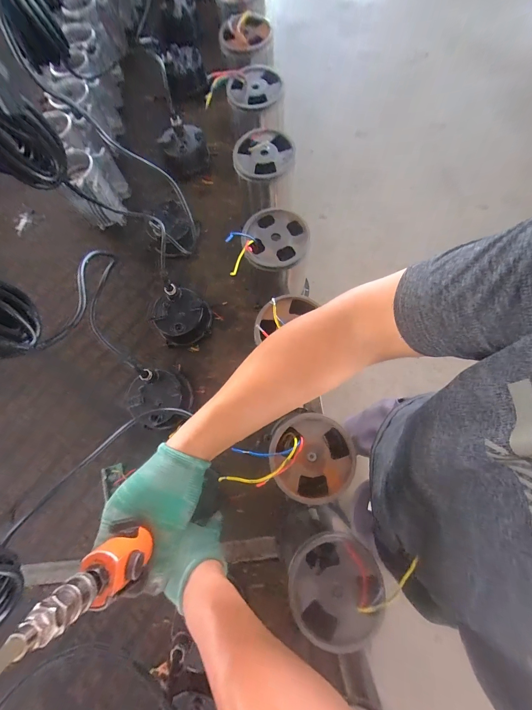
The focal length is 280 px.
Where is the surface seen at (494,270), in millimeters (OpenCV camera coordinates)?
(172, -64, 207)

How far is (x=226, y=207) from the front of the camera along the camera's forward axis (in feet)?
2.366

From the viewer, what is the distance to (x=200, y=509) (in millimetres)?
521

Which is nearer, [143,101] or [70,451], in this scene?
[70,451]

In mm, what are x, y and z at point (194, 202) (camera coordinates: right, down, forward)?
(-187, -399, 718)

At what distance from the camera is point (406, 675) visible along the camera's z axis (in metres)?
0.377

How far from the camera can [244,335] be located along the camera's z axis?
2.109ft

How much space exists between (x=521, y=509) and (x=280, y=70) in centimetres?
287.8

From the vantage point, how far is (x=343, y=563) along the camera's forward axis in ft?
1.135

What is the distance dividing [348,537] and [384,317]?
0.281 m

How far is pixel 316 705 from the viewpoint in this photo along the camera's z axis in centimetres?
21.9

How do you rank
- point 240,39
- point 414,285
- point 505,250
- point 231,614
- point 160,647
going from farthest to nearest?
point 240,39 → point 160,647 → point 231,614 → point 414,285 → point 505,250

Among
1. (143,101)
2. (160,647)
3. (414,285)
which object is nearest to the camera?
(414,285)

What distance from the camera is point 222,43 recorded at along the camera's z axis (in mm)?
627

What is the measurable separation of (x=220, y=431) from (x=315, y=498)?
17.3cm

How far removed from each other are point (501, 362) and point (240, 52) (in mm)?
862

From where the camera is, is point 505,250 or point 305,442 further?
point 305,442

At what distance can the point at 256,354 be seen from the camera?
1.025 feet

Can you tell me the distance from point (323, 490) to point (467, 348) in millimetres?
249

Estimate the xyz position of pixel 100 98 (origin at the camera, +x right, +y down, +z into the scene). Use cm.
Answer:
(-42.8, -66.3, 71.3)

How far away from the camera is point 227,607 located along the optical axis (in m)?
0.314

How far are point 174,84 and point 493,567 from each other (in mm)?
1179
